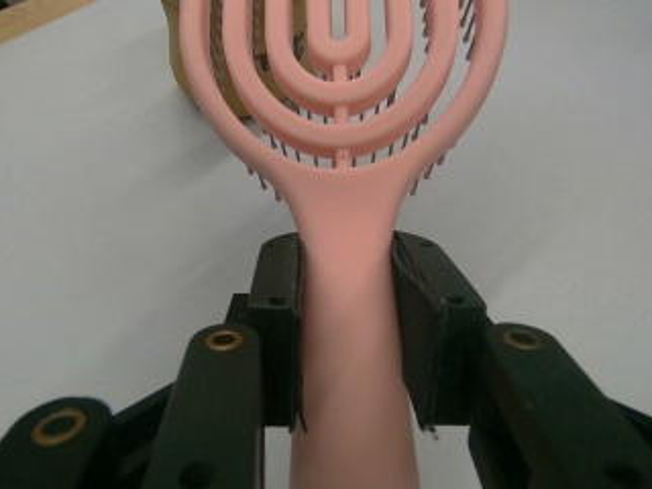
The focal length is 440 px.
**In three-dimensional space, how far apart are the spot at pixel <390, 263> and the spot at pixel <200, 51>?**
2.2 inches.

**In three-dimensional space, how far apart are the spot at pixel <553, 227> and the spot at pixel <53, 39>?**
13.2 inches.

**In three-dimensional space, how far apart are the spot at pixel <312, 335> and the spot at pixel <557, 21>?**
12.0 inches.

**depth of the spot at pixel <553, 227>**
8.0 inches.

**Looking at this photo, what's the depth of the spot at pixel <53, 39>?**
11.7 inches.

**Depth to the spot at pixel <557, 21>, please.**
11.5 inches.

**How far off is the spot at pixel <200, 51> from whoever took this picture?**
3.4 inches.

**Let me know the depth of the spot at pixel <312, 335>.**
3.3 inches.

